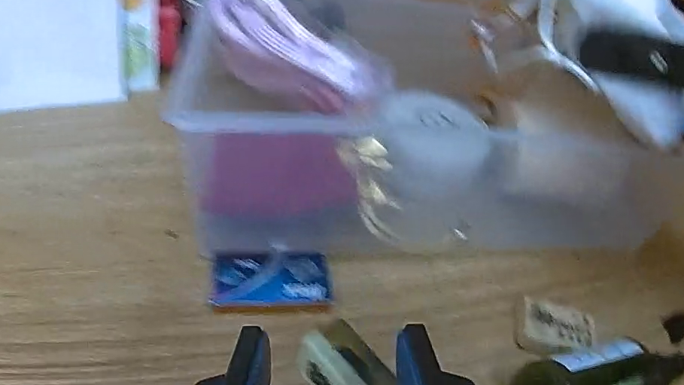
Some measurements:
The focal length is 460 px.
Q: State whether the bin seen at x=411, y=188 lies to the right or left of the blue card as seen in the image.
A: right
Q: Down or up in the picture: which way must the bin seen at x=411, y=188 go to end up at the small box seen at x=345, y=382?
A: down
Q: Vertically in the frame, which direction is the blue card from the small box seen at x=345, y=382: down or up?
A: up
